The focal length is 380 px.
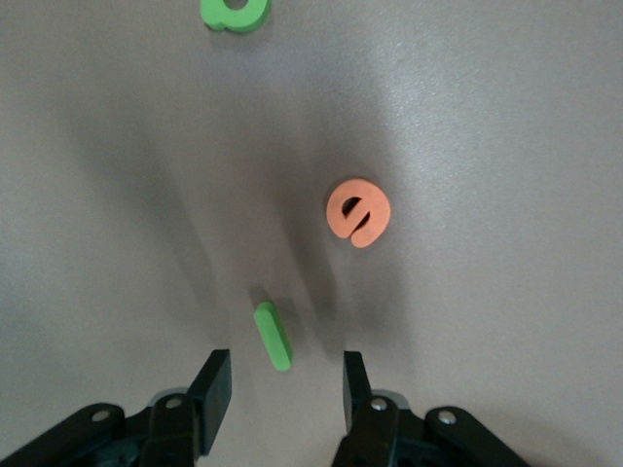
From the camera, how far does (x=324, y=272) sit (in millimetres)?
168

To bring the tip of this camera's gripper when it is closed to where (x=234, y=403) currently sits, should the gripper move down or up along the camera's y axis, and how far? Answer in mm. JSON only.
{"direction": "down", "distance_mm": 25}

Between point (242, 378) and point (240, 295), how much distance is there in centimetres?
4.5

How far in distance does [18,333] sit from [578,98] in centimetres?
27.0

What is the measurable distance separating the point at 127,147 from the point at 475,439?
163 millimetres

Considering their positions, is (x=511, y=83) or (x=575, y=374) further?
(x=575, y=374)

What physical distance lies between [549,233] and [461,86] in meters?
0.072

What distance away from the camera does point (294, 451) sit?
194 mm

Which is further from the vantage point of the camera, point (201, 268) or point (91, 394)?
point (91, 394)

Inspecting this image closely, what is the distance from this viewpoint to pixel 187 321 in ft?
0.581

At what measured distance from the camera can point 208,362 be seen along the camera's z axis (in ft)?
0.476

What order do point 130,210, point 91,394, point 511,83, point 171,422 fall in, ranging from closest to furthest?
point 171,422 → point 511,83 → point 130,210 → point 91,394

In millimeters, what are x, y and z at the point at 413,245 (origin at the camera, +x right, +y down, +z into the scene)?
(43, 5, 163)

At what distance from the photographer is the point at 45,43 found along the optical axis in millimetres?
148

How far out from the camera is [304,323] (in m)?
0.175

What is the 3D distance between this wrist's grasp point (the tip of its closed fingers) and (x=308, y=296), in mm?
34

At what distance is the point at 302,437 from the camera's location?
0.191m

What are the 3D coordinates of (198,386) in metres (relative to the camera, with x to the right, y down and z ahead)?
(-0.039, 0.052, 0.128)

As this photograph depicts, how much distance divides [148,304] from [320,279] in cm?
8.2

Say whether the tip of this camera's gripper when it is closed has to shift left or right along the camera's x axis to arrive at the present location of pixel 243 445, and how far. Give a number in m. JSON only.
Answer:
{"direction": "left", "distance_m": 0.026}

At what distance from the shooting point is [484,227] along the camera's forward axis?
0.522ft

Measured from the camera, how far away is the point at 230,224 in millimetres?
164

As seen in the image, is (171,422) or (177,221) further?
(177,221)

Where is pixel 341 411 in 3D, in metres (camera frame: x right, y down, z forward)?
(0.014, 0.087, 0.186)

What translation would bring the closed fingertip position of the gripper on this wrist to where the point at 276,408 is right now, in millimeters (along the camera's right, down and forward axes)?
(-8, 27, 24)

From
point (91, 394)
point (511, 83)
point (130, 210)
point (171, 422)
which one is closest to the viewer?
point (171, 422)

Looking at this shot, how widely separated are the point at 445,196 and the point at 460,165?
0.53 inches
